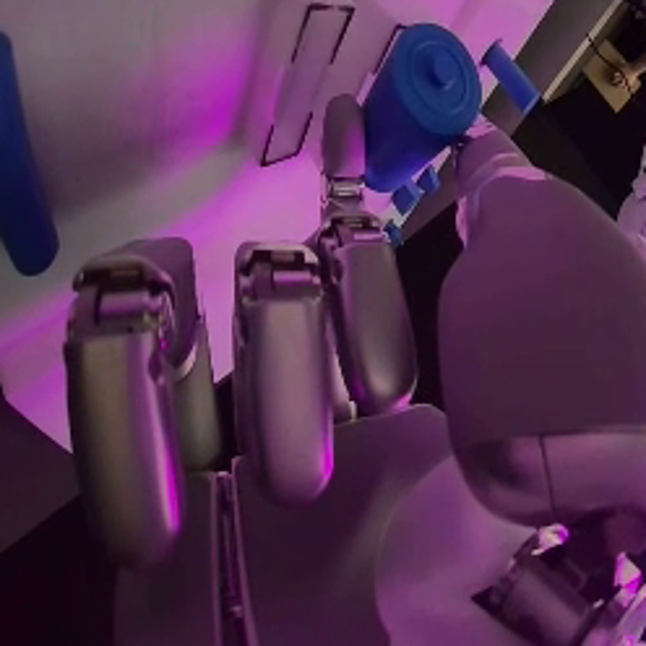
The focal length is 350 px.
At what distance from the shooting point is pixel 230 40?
8.5 centimetres

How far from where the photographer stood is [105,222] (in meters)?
0.108

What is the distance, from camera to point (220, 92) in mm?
99

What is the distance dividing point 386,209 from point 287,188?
14.6cm

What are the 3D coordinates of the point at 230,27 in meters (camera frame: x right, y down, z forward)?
(-0.029, -0.062, 0.082)

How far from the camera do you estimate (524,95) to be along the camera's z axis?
0.567 ft

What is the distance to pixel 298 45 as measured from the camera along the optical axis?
86 mm

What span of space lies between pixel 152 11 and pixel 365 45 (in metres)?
0.068

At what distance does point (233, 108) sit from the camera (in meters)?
0.107

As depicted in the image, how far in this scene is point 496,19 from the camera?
0.160m

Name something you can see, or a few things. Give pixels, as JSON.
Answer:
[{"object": "blue peg", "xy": [1, 147]}]

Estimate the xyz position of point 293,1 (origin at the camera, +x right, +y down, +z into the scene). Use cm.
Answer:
(-1.2, -6.8, 7.9)

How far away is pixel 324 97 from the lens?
11.4 centimetres
